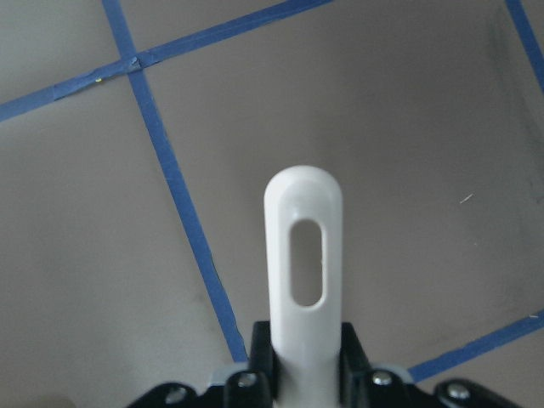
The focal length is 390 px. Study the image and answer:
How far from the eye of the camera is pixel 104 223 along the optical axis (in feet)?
0.771

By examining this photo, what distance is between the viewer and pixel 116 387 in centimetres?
23.1

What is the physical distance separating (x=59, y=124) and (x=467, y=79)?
25.4 cm

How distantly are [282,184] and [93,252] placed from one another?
0.504 feet

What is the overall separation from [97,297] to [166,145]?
0.325 feet

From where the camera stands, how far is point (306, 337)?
0.133m

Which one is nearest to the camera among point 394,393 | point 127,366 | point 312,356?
point 394,393

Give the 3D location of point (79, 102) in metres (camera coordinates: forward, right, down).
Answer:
(0.238, -0.117, -0.062)

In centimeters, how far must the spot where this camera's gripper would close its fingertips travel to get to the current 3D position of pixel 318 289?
7.8

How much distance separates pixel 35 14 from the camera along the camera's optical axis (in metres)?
0.240

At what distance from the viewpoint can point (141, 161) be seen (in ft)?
0.780

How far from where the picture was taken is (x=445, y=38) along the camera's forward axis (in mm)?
250

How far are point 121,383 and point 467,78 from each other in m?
0.282

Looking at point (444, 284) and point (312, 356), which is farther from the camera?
point (444, 284)

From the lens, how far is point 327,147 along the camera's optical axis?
24.3cm

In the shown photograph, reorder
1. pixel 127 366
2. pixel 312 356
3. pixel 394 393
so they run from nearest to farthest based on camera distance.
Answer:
pixel 394 393 < pixel 312 356 < pixel 127 366

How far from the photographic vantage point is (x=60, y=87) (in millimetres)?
238

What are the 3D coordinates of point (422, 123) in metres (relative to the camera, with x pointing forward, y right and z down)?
(0.247, 0.093, -0.051)

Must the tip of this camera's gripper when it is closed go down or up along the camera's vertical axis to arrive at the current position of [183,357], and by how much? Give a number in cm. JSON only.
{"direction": "down", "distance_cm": 3.2}

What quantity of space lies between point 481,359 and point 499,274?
54 mm

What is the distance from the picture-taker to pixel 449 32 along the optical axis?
250 mm

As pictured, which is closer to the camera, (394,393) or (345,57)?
(394,393)

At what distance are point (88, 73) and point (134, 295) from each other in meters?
0.137

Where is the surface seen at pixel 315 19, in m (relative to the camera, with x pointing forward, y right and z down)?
(0.247, 0.027, -0.117)

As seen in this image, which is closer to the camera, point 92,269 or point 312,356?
point 312,356

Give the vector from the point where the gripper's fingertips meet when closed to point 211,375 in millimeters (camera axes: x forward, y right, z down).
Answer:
(68, -48, 41)

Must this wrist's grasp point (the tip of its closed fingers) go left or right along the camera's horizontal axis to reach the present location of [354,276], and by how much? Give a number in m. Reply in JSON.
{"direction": "right", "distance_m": 0.037}
